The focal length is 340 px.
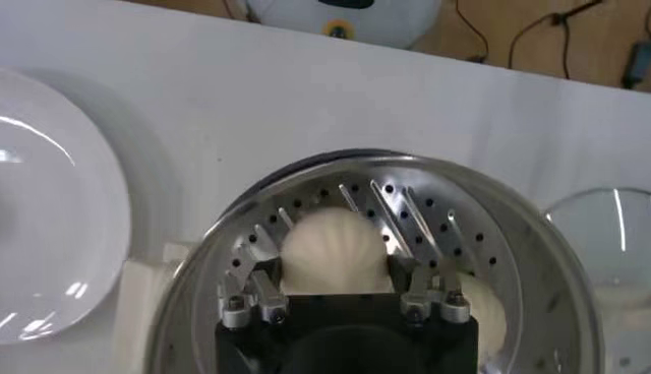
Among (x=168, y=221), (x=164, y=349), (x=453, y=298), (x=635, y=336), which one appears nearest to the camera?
(x=453, y=298)

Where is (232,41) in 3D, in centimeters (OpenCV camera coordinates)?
(-10.9, -17.4, 38.3)

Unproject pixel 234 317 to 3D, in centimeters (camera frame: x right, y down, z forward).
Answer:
(-4.0, 5.4, 14.5)

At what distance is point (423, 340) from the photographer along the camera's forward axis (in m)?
0.134

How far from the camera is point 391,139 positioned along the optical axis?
41.3 centimetres

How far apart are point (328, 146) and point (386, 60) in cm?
12.3

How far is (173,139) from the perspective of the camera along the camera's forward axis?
1.297 feet

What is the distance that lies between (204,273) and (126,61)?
0.275 metres

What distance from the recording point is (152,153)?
396 millimetres

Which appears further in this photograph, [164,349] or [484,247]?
[484,247]

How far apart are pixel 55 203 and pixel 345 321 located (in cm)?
41.6

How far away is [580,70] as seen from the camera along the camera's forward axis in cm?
99.2

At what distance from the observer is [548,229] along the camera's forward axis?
0.207 m

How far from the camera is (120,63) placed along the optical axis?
0.378 m

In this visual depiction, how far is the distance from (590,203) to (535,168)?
9.6 cm

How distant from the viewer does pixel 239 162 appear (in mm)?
404

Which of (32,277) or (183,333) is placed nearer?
(183,333)

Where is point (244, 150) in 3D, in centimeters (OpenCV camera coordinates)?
(-10.0, -5.1, 40.3)

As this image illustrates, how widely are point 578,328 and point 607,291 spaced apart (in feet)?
0.855

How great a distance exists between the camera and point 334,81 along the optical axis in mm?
397

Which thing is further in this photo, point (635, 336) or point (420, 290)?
point (635, 336)

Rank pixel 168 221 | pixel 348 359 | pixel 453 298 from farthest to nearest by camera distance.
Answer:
1. pixel 168 221
2. pixel 453 298
3. pixel 348 359

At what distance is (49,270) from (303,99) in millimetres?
372
